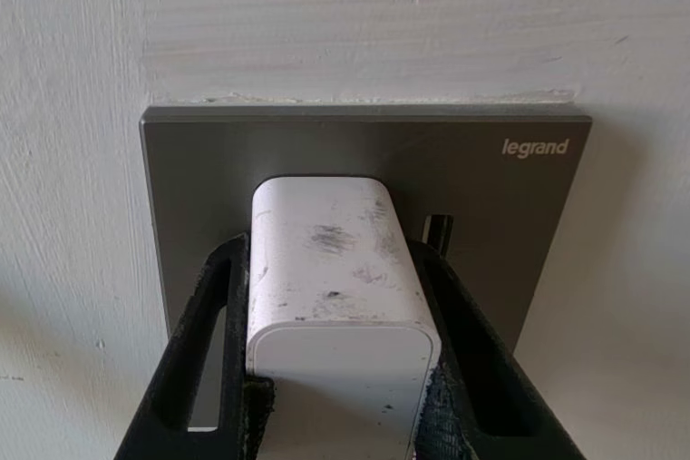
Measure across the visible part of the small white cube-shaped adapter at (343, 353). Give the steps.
Real size ≈ 2.9 cm
Edges: (247, 353), (439, 353)
Size in pixels = 439 − 247 = 192 px
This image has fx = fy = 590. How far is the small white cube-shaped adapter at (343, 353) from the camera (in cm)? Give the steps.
Distance = focal length × real size / size in pixels = 590 × 2.9 / 192 = 8.9 cm
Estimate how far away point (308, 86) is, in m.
0.114
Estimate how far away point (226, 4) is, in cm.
10.6
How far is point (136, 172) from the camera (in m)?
0.124
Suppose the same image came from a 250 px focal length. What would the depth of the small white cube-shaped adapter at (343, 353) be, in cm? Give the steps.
Distance = focal length × real size / size in pixels = 250 × 2.9 / 192 = 3.8 cm
